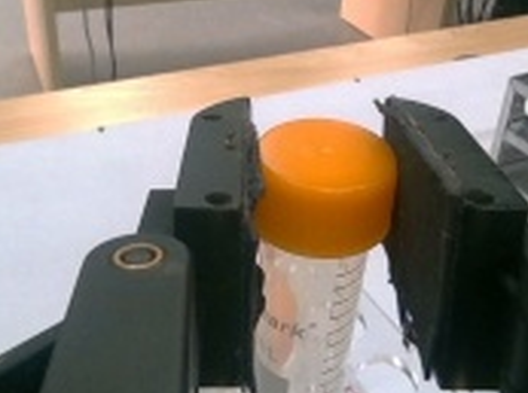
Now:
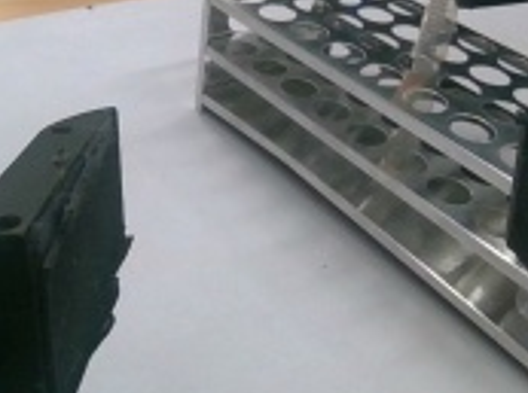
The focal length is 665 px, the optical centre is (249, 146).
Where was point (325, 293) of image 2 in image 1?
out of view
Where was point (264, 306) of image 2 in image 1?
out of view
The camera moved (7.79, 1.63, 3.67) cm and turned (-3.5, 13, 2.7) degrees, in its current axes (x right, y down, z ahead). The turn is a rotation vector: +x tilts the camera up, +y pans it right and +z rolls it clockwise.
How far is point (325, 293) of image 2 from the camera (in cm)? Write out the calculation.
Match in image 1: out of view, so can't triangulate
Estimated depth ≈ 27.4 cm
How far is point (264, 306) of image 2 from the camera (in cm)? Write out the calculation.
Match in image 1: out of view, so can't triangulate
Estimated depth ≈ 26.4 cm
